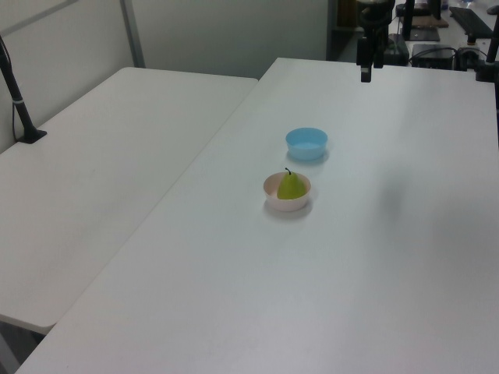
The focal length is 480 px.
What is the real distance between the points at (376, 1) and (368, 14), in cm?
2.9
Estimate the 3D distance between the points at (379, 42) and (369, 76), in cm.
7.4
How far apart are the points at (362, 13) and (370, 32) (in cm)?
4.3
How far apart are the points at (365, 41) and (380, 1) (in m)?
0.09
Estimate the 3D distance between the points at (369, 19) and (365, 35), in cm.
3.5
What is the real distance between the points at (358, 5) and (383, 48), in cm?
13.2
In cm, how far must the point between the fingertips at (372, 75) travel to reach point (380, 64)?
4.6
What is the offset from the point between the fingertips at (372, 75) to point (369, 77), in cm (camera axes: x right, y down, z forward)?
-1.9, 1.6, -4.5
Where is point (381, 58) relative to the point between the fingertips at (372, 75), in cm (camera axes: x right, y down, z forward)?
2.5, -4.3, 1.3
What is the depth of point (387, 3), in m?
1.00
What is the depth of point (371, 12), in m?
0.99
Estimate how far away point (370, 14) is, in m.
0.99
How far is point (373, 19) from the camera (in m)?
1.00
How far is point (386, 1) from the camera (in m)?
0.99
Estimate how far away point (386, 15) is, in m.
0.99
